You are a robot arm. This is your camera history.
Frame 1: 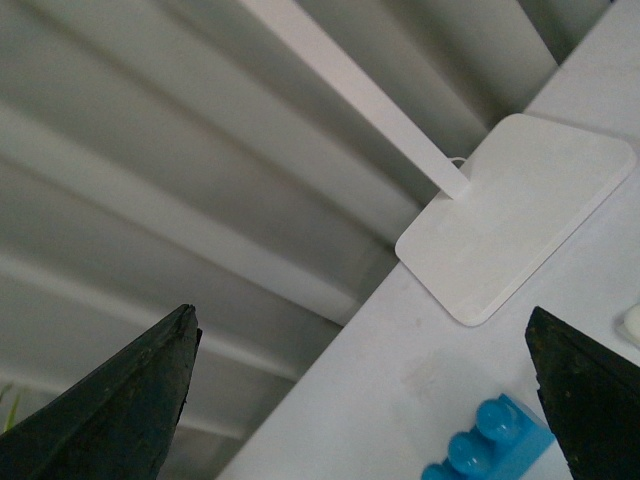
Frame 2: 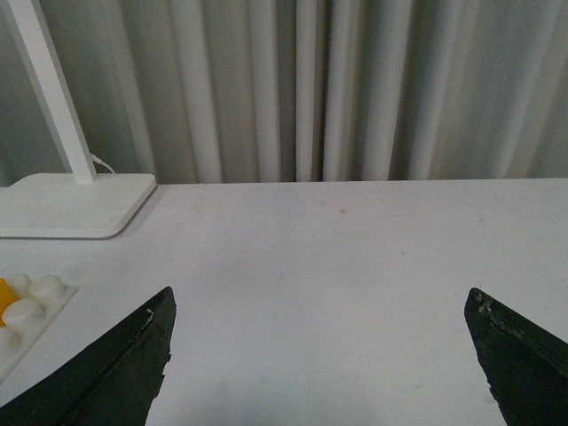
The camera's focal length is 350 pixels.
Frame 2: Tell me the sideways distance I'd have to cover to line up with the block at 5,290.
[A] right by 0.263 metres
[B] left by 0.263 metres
B
